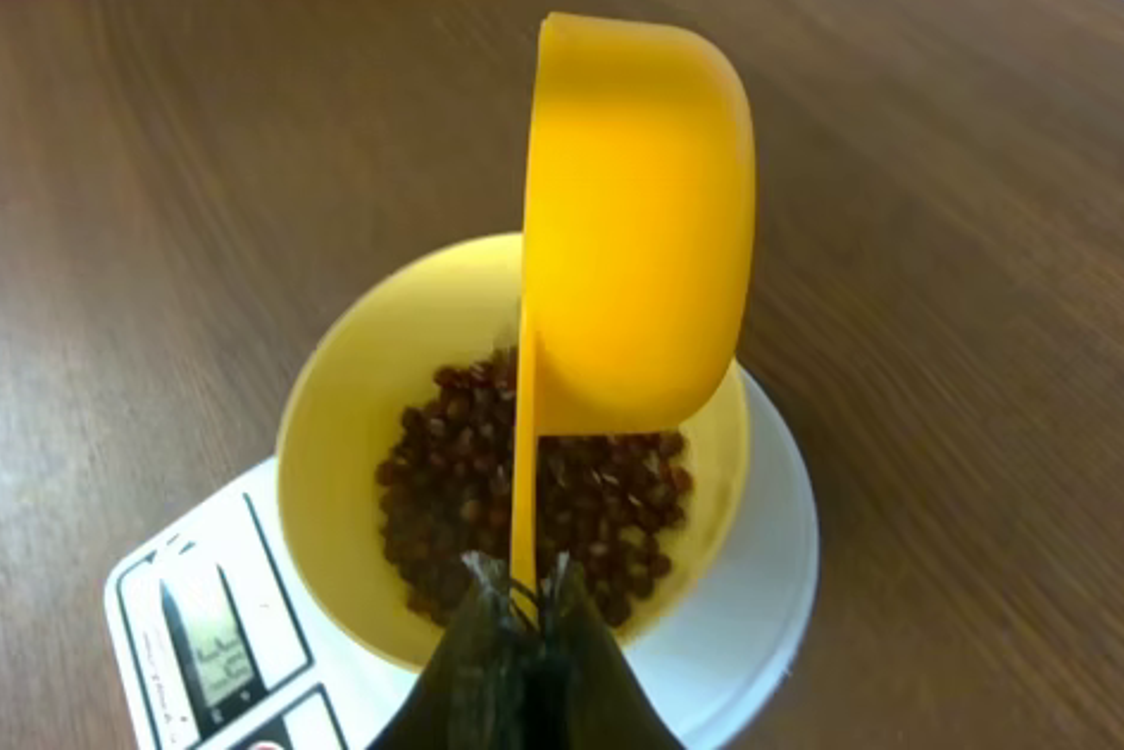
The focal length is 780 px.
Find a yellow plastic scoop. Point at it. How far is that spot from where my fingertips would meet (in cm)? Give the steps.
Where the fingertips would meet: pixel (537, 604), depth ≈ 9.5 cm
Yellow plastic scoop: pixel (644, 165), depth ≈ 10.1 cm
Ahead = object depth - fingertip depth = 10.1 - 9.5 = 0.6 cm
Right of the fingertips ≈ 1.4 cm
Down from the fingertips ≈ -5.5 cm
Distance = √(ahead² + right² + down²) = √(0.6² + 1.4² + (-5.5)²) = 5.7 cm
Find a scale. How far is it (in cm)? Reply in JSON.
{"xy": [246, 677], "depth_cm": 23.6}
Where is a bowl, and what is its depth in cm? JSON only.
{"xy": [427, 322], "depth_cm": 23.5}
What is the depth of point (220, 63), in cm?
44.5
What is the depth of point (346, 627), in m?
0.172
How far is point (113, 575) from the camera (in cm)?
26.8
